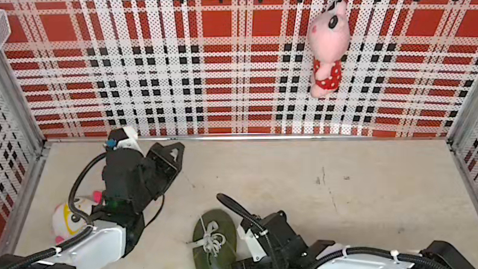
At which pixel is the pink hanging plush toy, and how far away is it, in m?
(328, 26), 0.918 m
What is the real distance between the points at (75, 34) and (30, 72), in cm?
17.1
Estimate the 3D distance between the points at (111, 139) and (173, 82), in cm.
36.7
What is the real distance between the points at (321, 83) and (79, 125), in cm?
68.7
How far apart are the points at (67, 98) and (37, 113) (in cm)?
10.1
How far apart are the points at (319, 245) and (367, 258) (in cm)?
12.5
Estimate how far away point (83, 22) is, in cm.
100.3
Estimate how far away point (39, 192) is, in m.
1.144
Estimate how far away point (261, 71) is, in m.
1.128
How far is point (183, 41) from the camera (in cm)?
104.9
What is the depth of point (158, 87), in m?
1.162
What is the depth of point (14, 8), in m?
0.974
